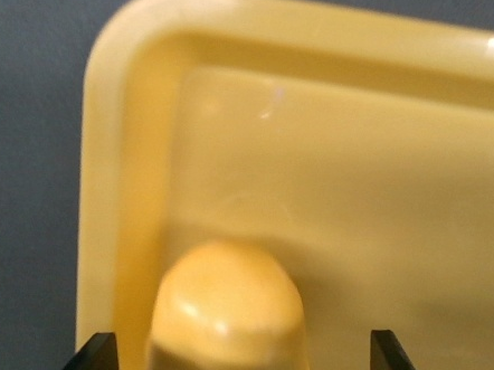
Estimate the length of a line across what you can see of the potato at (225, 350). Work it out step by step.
Actual size ≈ 5.5 cm
Endpoints: (149, 350), (306, 350)
Size in the image = 306 - 149 = 157 px
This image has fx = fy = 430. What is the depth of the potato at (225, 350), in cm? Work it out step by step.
Distance = focal length · actual size / size in the image = 430 · 5.5 / 157 = 15.1 cm
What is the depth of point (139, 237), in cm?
17.0
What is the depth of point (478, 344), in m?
0.191
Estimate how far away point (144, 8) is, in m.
0.140
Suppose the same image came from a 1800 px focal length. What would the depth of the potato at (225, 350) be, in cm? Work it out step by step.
Distance = focal length · actual size / size in the image = 1800 · 5.5 / 157 = 63.1 cm
